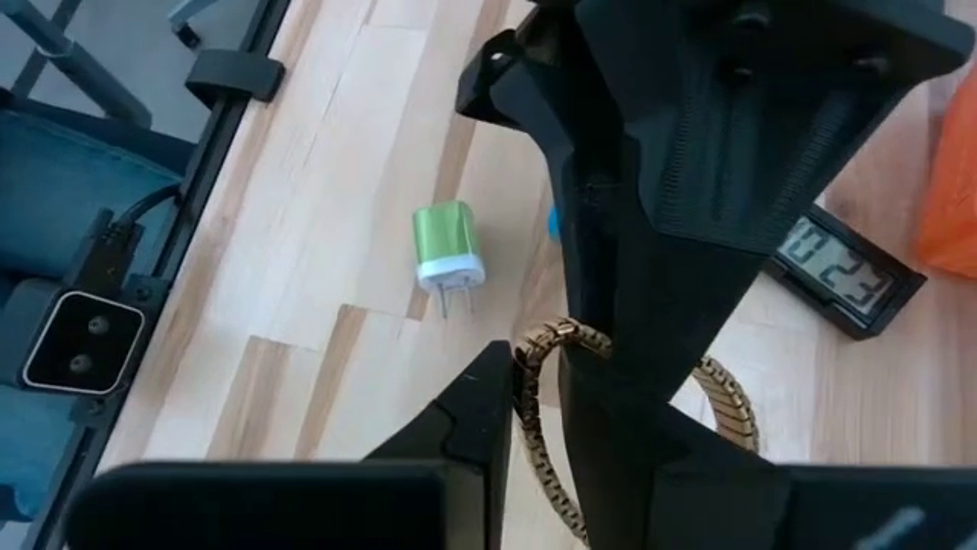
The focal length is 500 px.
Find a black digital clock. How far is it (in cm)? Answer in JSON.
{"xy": [835, 269], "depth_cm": 21.3}
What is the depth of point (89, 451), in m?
0.244
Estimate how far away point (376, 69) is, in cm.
29.2
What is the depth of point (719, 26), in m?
0.077
